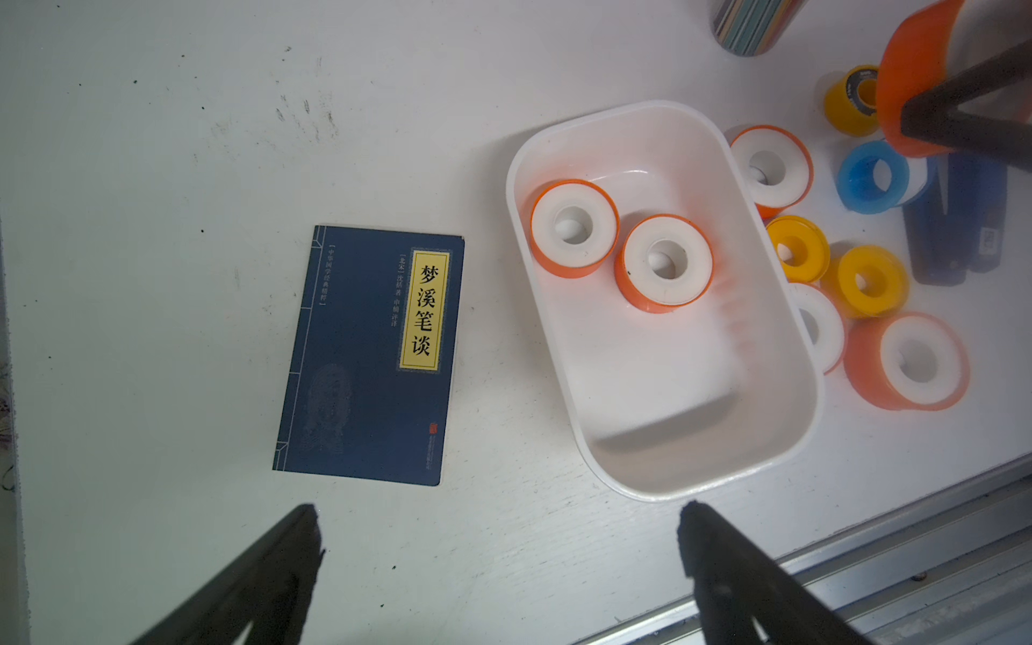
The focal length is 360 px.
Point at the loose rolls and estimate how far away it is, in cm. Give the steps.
Position in the image: (866, 282)
Edge pixels: (835, 301), (902, 264)
Apparent span = √((902 − 835)² + (301 − 264)²) = 77 px
Actual span ≈ 6.3 cm
Depth = focal length × actual span / apparent span = 360 × 6.3 / 77 = 29.5 cm
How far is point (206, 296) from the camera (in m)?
0.302
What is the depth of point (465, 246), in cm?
30.9
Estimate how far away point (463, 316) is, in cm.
30.0
